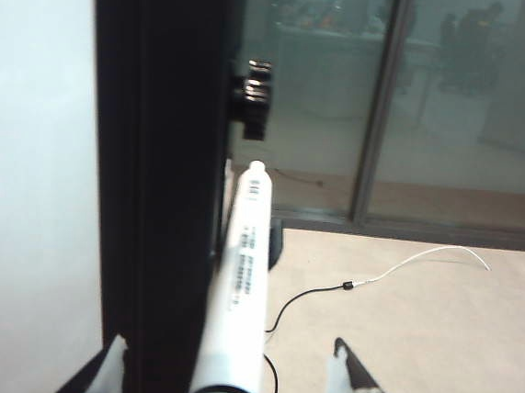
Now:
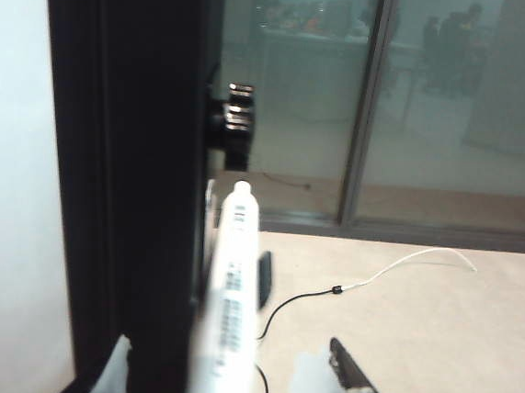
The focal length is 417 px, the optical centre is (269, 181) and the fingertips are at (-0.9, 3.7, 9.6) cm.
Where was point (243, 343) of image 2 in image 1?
[255, 289]
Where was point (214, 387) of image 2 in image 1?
[230, 319]
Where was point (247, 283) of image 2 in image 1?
[260, 243]
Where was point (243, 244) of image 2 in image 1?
[257, 212]
